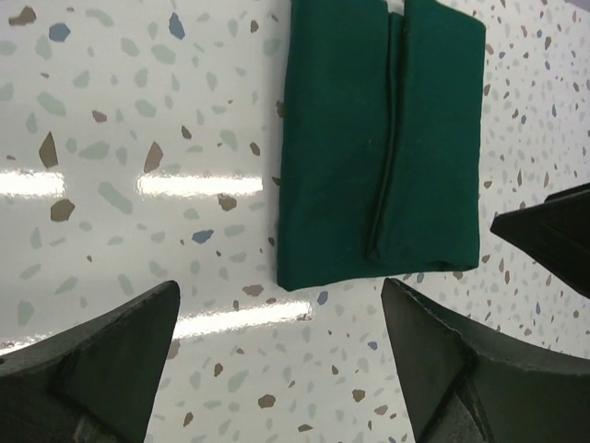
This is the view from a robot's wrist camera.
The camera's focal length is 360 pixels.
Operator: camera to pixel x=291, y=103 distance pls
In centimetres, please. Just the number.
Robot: 33
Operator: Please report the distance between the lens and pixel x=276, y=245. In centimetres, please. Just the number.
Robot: 36
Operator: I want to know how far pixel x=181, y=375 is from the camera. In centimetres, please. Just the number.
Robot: 32
